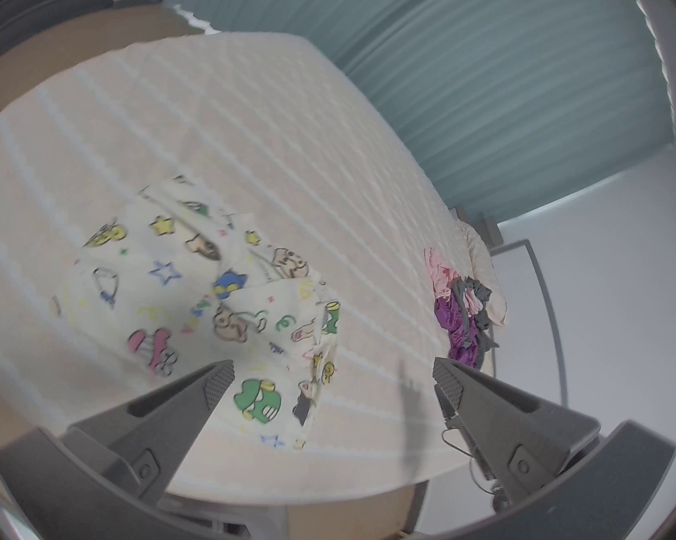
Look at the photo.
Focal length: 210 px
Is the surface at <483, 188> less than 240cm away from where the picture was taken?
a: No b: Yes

b

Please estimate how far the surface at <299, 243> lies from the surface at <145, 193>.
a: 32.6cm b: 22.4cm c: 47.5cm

b

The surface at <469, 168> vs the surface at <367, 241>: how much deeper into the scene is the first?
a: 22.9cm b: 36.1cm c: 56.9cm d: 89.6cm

d

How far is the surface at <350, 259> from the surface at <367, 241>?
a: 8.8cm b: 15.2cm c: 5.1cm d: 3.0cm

a

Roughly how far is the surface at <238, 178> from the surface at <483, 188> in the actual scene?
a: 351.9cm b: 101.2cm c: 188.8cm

c

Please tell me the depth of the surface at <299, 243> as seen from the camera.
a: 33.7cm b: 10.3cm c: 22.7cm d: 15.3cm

a

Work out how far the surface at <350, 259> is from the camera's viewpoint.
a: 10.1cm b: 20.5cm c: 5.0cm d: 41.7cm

d

